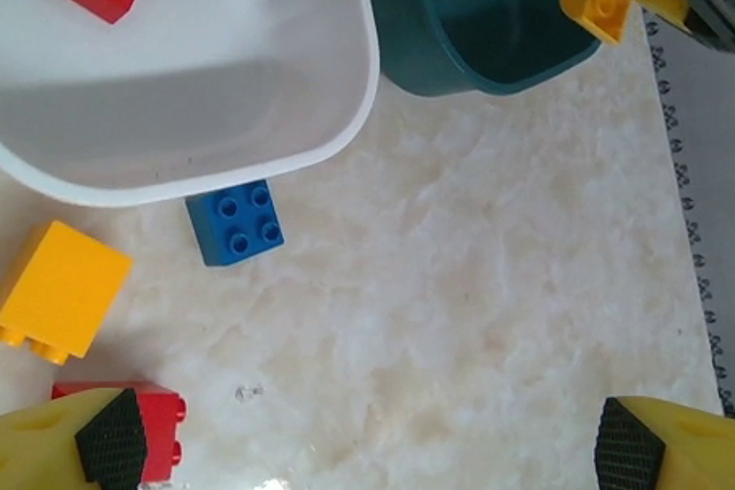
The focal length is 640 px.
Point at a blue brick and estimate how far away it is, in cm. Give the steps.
Location: (234, 223)
Edge pixels: (196, 235), (274, 212)
Apparent span = sqrt((274 - 196)^2 + (235 - 212)^2) = 81 px
Real span: about 3.5 cm
Depth = focal length * real span / apparent span = 640 * 3.5 / 81 = 27.7 cm
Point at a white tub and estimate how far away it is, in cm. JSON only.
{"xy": [346, 107], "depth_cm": 26.8}
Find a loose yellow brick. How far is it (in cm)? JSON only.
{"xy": [57, 289], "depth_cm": 21.7}
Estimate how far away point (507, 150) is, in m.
0.419
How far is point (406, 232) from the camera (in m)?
0.359
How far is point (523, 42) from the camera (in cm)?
41.7
